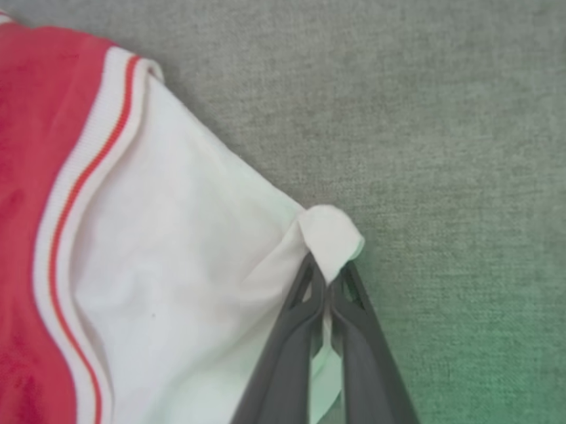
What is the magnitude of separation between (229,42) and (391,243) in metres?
0.082

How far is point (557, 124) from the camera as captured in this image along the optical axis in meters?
0.076

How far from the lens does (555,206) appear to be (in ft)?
0.252

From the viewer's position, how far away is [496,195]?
0.267 feet

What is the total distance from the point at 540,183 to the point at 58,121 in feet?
0.486

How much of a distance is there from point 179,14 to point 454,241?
116 mm

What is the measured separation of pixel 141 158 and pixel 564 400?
14.0 centimetres

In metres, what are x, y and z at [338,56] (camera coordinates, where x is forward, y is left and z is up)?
(0.095, -0.017, 0.047)

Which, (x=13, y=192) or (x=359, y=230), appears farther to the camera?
(x=13, y=192)

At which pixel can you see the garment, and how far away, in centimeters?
[166, 263], 10.6 centimeters

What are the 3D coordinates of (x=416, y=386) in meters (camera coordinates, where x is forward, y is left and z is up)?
(0.090, -0.038, -0.050)

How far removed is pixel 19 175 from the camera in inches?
4.84

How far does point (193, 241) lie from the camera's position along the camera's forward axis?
104mm

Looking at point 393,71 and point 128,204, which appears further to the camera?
point 128,204

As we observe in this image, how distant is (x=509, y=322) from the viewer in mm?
81

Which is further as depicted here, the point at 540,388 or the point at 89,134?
the point at 89,134

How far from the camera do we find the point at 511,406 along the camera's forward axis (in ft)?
0.266

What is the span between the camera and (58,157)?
0.115 meters
